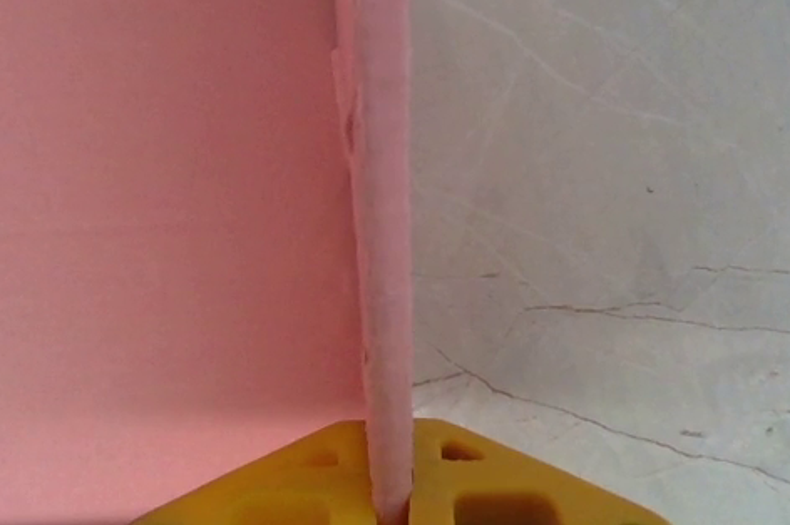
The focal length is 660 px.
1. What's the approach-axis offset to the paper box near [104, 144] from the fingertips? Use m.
0.016
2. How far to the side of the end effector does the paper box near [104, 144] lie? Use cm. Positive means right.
-3.9
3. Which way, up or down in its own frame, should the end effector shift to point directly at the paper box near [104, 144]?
up
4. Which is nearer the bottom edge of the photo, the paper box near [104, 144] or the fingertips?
the fingertips
